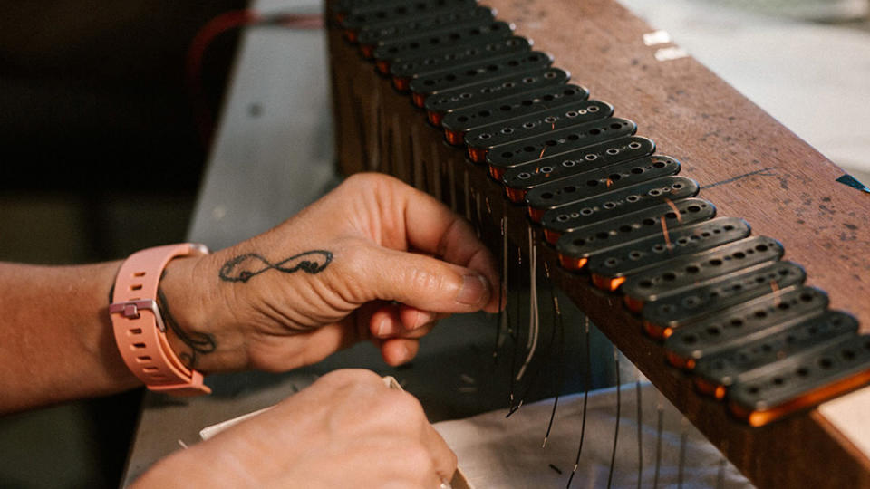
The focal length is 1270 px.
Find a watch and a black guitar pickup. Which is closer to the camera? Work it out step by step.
Watch: at (149, 322), depth ≈ 56.1 cm
Black guitar pickup: at (719, 296), depth ≈ 45.2 cm
Compare the depths: 45.2 < 56.1
Answer: black guitar pickup
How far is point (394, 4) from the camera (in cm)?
64.3
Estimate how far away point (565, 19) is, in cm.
64.7
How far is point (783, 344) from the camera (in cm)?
43.5
